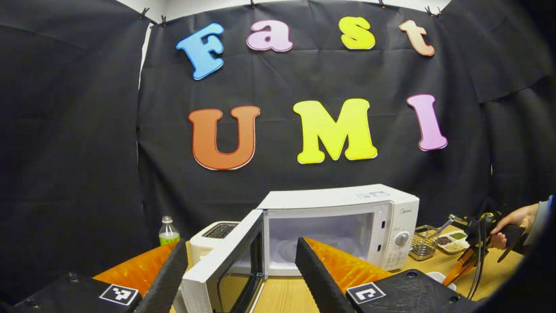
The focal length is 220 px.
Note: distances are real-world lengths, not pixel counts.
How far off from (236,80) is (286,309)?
963 millimetres

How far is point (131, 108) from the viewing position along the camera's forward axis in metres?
0.803

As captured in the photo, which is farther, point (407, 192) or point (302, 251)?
point (407, 192)

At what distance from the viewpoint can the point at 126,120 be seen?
78.2 cm

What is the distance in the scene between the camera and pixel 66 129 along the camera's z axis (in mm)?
506

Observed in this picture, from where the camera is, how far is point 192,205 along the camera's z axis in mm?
846

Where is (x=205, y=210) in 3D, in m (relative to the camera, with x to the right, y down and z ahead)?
(-0.297, 0.260, 0.846)

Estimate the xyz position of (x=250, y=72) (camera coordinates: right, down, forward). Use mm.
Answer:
(-116, -434, 908)

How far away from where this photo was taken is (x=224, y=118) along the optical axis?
885 mm

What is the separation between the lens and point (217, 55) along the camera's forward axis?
0.927 meters

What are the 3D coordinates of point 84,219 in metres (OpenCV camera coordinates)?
(-0.723, 0.294, 0.547)

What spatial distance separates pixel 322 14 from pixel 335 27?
120 mm

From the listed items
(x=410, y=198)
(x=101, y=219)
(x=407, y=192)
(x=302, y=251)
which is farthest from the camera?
(x=407, y=192)

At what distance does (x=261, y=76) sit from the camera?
35.61 inches

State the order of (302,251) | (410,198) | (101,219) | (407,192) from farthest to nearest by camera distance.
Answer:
(407,192), (101,219), (410,198), (302,251)

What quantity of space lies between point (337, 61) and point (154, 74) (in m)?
0.900

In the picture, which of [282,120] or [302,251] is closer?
[302,251]

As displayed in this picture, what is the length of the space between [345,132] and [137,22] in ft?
4.146

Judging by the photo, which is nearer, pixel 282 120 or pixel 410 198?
pixel 410 198

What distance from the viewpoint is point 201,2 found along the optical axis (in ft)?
3.495

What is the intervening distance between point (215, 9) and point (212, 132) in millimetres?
862

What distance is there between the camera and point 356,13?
86.3 cm

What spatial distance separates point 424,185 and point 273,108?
0.779 metres
